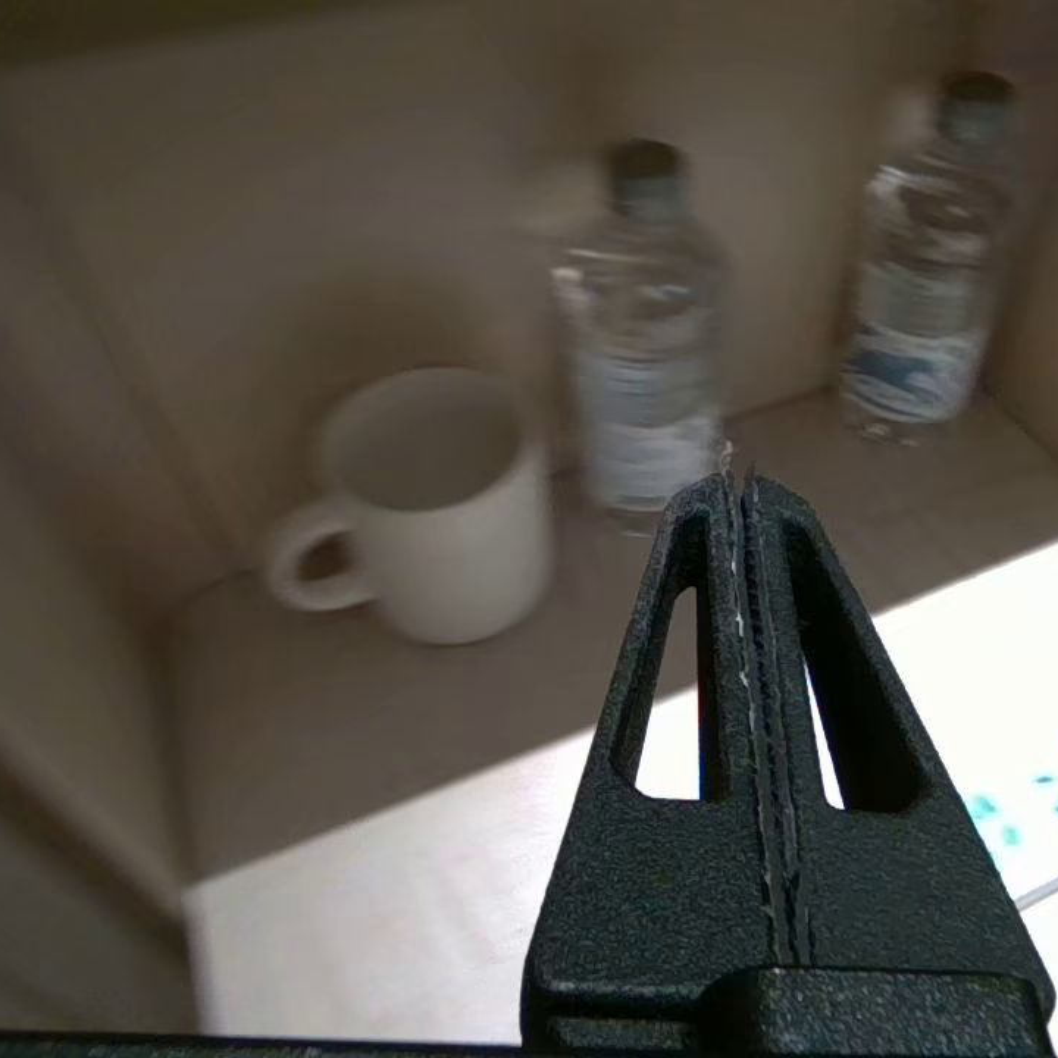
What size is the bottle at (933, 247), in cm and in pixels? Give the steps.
Actual size ~ 18.6 cm
Edge pixels: (906, 443), (958, 75)
Size in pixels = sqrt((958 - 906)**2 + (443 - 75)**2) = 372 px
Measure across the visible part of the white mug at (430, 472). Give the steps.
Actual size ~ 12.2 cm
Edge pixels: (391, 625), (458, 369)
Size in pixels = sqrt((458 - 391)**2 + (625 - 369)**2) = 265 px
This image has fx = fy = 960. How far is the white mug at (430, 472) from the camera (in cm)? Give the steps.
Distance from the camera = focal length * actual size / size in pixels = 960 * 12.2 / 265 = 44.2 cm
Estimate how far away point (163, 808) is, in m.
0.385
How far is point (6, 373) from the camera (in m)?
0.347
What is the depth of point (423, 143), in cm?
37.1
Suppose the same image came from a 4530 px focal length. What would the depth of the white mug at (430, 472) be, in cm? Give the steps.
Distance from the camera = focal length * actual size / size in pixels = 4530 * 12.2 / 265 = 208.6 cm
